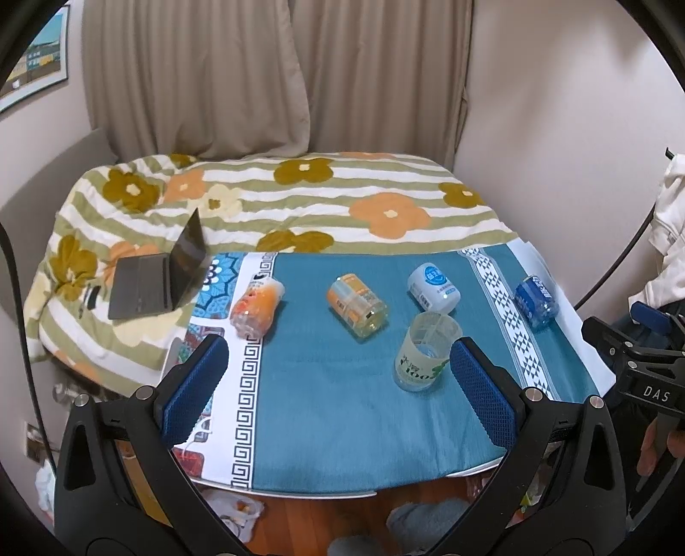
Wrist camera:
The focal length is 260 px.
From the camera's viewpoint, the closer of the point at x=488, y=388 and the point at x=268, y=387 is the point at x=488, y=388.
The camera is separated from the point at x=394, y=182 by 108.5 cm.
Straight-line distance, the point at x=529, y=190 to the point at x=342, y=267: 95.2 cm.
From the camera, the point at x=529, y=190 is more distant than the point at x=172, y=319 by 31.0 cm.
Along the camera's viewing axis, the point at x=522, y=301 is 39.4 cm out.
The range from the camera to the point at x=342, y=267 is 47.7 cm.
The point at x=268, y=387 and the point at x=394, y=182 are 98.0 cm apart.
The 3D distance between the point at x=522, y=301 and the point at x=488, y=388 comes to 42.4 cm.
